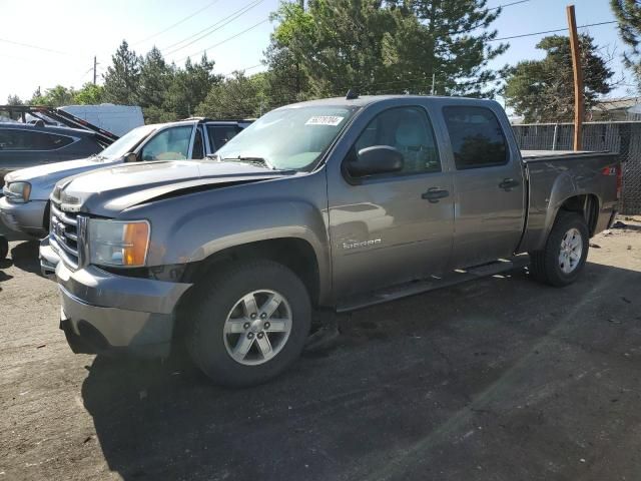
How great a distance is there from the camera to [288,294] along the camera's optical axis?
349cm

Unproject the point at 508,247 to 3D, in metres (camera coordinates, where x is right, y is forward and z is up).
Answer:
(1.79, 5.04, -0.06)

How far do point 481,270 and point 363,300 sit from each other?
5.10ft

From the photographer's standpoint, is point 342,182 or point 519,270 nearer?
point 342,182

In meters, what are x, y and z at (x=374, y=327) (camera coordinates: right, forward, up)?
(0.47, 4.62, -0.76)

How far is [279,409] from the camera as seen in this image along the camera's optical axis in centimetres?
323

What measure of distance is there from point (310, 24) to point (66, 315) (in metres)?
47.9

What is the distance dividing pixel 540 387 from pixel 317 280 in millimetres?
1654

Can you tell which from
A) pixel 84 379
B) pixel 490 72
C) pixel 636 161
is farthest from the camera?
pixel 490 72

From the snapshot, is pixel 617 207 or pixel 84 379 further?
pixel 617 207

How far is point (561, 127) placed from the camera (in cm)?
1158

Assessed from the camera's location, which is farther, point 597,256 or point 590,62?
point 590,62

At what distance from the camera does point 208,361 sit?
322 cm

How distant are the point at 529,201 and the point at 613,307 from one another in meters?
1.34

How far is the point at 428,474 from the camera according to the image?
262cm

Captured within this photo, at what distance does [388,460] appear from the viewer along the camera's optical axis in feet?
8.94

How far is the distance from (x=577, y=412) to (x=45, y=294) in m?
5.10

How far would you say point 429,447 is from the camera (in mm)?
2840

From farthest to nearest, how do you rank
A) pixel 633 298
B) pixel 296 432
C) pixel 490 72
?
1. pixel 490 72
2. pixel 633 298
3. pixel 296 432

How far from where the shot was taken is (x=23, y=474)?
2.62m

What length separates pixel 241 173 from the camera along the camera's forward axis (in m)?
3.54

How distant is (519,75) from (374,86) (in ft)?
46.3

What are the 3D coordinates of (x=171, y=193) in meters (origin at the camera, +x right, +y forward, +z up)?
(-0.88, 3.11, 0.27)
